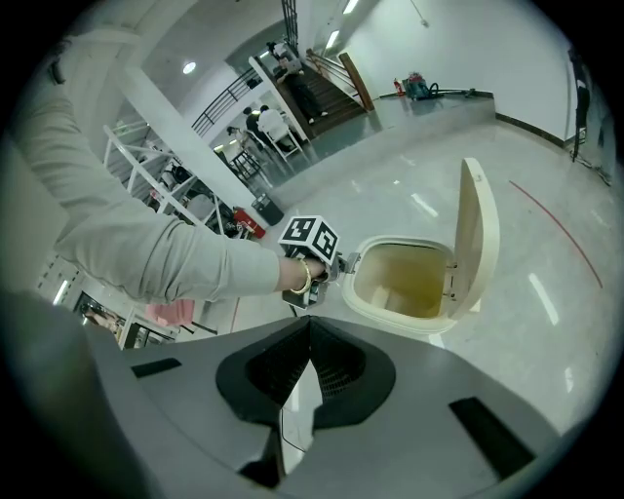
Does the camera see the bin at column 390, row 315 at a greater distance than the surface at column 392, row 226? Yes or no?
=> No
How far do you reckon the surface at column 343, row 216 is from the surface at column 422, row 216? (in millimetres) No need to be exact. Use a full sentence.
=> The vector from the surface at column 343, row 216 to the surface at column 422, row 216 has a length of 559 mm.
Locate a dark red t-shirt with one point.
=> I can't find the dark red t-shirt in this picture.
